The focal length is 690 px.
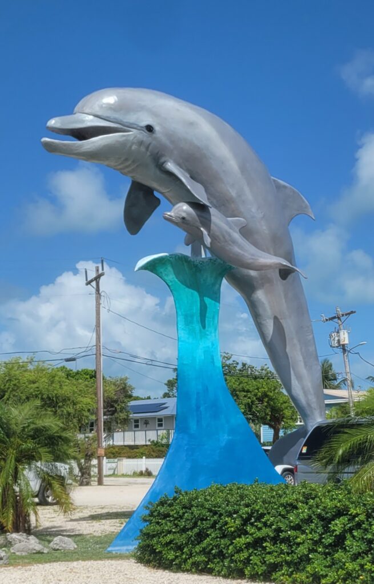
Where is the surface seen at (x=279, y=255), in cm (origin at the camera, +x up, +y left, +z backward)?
(60, -153, -1148)

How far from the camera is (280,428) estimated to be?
41.3 metres

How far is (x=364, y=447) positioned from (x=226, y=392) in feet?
9.61

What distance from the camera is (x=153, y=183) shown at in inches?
413

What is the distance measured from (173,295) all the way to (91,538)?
414 centimetres

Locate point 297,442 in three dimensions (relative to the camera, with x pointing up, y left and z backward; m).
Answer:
(-2.47, -1.82, -11.38)

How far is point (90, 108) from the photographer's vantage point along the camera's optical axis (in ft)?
32.5

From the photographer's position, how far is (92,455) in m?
33.0

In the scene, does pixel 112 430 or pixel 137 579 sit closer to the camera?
pixel 137 579

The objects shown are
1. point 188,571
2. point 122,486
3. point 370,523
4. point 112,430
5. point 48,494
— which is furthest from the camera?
point 112,430

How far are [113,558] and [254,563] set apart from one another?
2364 mm

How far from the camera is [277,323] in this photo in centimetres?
1147

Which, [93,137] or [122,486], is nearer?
[93,137]

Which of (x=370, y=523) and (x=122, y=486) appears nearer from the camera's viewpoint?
(x=370, y=523)

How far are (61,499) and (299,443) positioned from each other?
3.91 m

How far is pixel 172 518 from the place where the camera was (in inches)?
313

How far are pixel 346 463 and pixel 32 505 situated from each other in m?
5.21

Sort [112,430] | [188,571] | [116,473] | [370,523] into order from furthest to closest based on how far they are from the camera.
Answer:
[112,430], [116,473], [188,571], [370,523]

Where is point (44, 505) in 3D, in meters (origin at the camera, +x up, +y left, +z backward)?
(-5.88, 3.92, -19.08)

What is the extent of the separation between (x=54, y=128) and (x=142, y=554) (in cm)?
576

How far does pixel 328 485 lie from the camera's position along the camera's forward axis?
7.21 meters

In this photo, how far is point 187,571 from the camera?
7.45 meters

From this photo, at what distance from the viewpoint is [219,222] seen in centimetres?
1014
